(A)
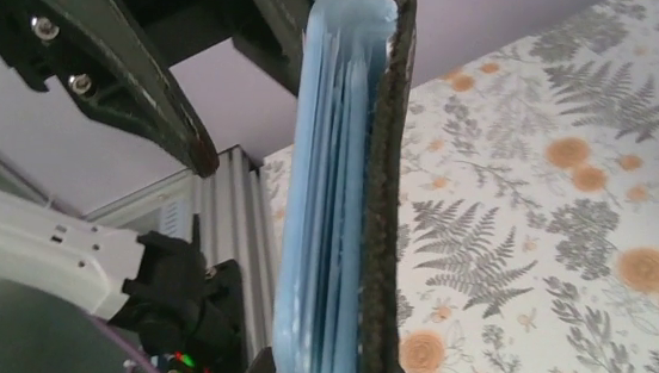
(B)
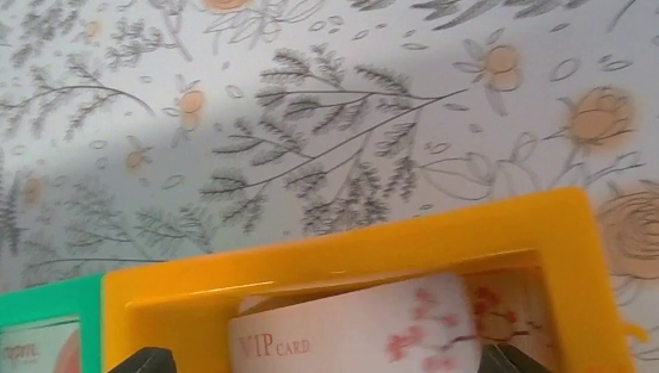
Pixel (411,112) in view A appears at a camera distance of 0.652m.
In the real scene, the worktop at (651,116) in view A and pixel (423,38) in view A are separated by 0.289m, point to point.
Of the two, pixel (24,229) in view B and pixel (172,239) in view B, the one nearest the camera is pixel (172,239) in view B.
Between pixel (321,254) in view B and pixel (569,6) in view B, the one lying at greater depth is pixel (569,6) in view B.
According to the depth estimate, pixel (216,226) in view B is 0.222m from the camera.
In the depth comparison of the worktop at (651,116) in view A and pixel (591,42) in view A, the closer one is the worktop at (651,116) in view A.
